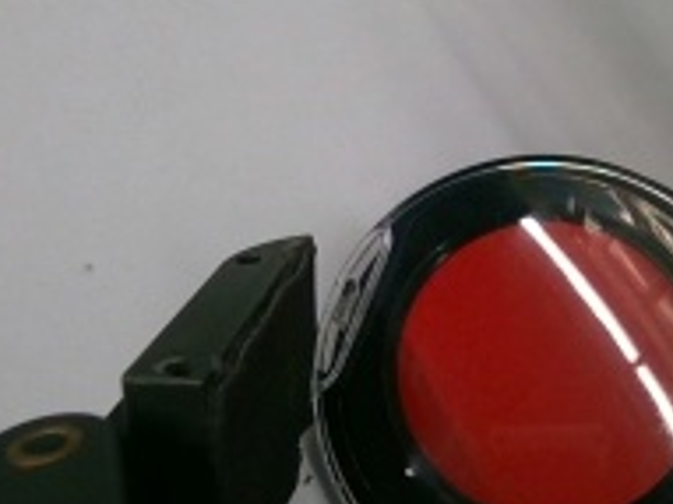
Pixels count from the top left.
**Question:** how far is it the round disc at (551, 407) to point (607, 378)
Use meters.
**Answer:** I get 0.007 m.

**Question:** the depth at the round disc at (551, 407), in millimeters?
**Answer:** About 83 mm.

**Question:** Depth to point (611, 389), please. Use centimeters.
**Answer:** Around 8.2 cm.

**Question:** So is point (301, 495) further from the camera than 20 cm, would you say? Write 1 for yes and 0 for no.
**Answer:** 0

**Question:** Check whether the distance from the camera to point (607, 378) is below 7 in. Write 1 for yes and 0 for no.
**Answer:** 1

